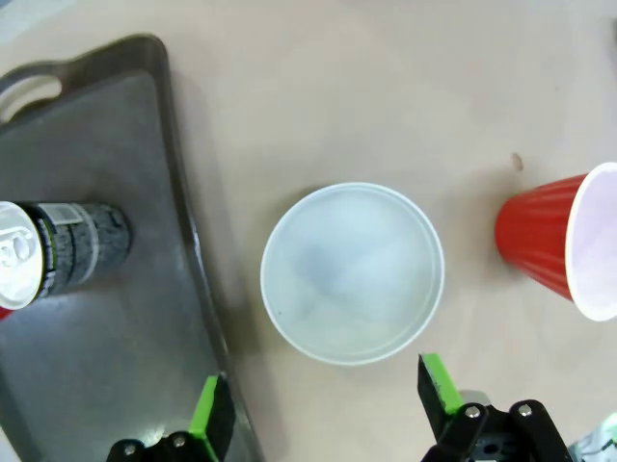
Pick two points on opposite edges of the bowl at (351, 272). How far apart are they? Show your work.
Real span ≈ 12.9 cm
Edge pixels: (352, 183), (352, 365)
Span in the image = 365 - 183 = 182 px
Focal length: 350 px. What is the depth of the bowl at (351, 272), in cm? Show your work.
Distance = focal length * real span / span in the image = 350 * 12.9 / 182 = 24.8 cm
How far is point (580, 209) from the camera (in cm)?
17.0
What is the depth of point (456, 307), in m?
0.280
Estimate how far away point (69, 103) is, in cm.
21.3
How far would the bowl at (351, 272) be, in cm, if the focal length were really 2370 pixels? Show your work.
Distance = focal length * real span / span in the image = 2370 * 12.9 / 182 = 168.0 cm
